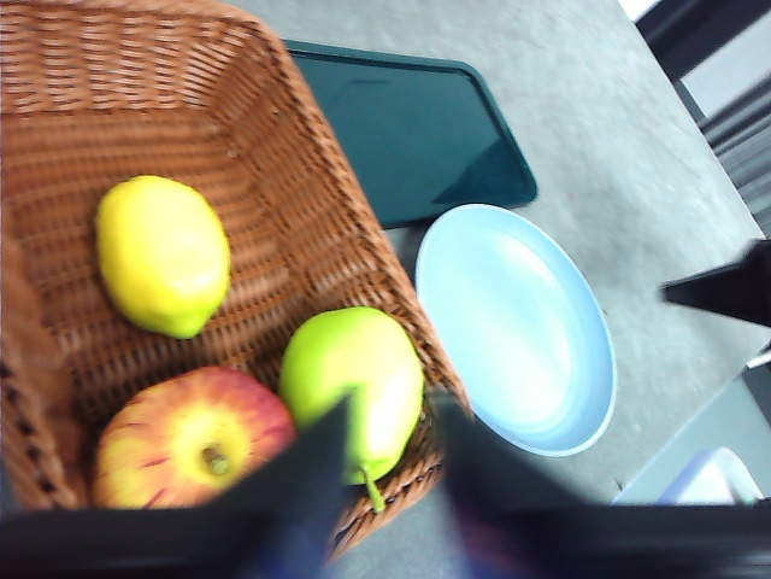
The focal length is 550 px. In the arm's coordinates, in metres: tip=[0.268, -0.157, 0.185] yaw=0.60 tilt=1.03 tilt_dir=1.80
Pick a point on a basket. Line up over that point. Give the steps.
Basket: at (302, 181)
Spot straight below the gripper: (205, 519)
Error right in the image ≈ 0.013 m
Error up in the image ≈ 0.182 m
Image right, in the arm's axes = (cos(yaw), sin(yaw)) = (cos(0.60), sin(0.60)) = (0.825, 0.565)
Image up, in the arm's axes = (-sin(yaw), cos(yaw)) = (-0.565, 0.825)
Move = error right · image right + error up · image up = 0.013 · (0.825, 0.565) + 0.182 · (-0.565, 0.825) = (-0.092, 0.157) m
Goal = tip + move = (0.268, -0.157) + (-0.092, 0.157) = (0.176, 0.000) m
Distance to move = √((-0.092)² + 0.157²) = 0.182 m
Lined up to begin with (within 0.02 m)? 0.182 ≥ 0.02, so no
